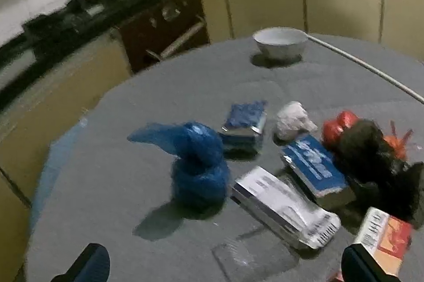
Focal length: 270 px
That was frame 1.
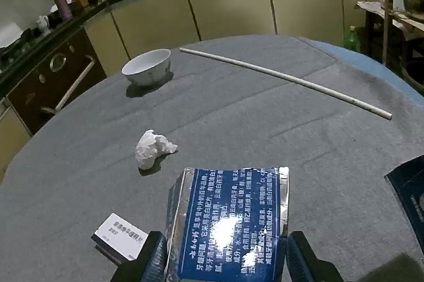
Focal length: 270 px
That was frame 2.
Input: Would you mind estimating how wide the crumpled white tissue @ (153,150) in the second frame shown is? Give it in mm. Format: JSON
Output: {"result_mm": 38}
